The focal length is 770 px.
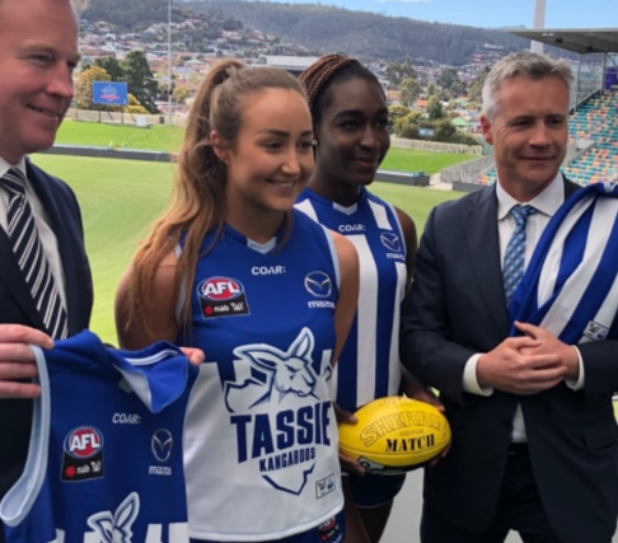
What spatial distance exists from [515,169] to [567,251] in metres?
0.21

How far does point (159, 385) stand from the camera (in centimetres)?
119

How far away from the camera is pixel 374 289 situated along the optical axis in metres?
1.80

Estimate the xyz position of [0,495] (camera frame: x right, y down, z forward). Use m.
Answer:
(-0.47, 0.34, 1.14)

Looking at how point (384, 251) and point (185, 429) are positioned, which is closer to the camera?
point (185, 429)

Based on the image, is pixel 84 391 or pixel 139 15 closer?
pixel 84 391

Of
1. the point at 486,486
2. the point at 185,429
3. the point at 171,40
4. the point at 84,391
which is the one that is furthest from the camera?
the point at 171,40

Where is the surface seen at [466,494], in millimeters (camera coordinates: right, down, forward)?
(353, 500, 1719)

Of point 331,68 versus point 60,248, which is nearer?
point 60,248

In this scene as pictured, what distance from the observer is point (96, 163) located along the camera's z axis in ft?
53.7

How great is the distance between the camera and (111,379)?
1180 millimetres

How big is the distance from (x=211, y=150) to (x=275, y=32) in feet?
9.95

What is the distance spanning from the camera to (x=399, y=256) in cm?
187

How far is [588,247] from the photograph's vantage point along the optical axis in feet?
5.36

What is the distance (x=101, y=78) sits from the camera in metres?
4.40

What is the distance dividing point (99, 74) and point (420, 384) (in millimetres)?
3134

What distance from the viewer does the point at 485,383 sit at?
1.62 m

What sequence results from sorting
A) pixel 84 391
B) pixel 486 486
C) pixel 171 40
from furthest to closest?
pixel 171 40, pixel 486 486, pixel 84 391

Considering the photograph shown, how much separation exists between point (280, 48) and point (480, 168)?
931 cm

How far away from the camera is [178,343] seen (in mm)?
1442

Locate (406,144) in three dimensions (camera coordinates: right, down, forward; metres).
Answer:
(1.03, -1.35, 8.27)

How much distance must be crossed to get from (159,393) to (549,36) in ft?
42.6

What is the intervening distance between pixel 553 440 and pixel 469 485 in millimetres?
211
